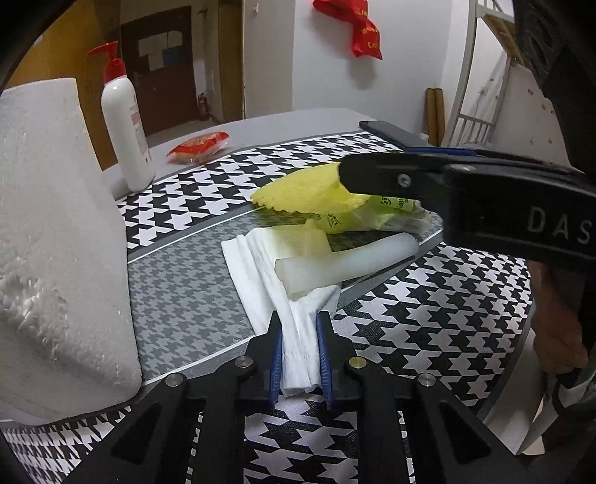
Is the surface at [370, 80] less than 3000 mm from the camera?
yes
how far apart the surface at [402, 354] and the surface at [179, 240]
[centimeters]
about 18.4 cm
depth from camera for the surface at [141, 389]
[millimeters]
about 95 mm
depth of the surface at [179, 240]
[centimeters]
about 17.1 cm
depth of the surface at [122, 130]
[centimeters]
about 15.9 cm
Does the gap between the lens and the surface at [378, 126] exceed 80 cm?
no
